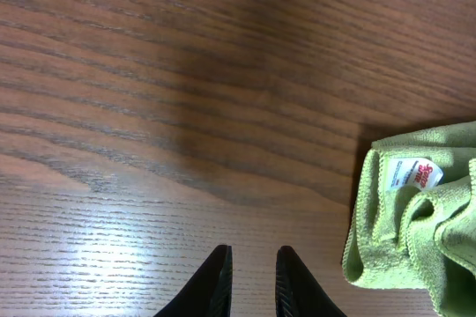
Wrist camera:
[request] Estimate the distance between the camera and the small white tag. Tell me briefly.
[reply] 0.167 m, roughly.
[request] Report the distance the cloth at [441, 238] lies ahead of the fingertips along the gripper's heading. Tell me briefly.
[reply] 0.067 m more.
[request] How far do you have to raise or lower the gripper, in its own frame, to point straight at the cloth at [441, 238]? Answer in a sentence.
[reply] Move 0.051 m down.
